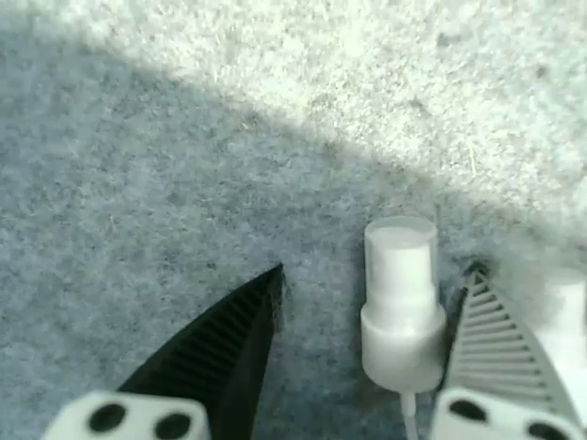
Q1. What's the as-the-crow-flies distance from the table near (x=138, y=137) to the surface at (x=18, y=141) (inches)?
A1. 1.2 inches

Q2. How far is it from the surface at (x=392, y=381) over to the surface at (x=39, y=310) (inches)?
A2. 3.9 inches

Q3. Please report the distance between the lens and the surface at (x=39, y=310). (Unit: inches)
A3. 4.7 inches

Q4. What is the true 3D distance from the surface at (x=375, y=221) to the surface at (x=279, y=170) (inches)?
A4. 1.1 inches

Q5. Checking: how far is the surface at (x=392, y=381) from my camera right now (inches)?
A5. 4.1 inches

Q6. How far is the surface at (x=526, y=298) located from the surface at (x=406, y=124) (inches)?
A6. 2.1 inches

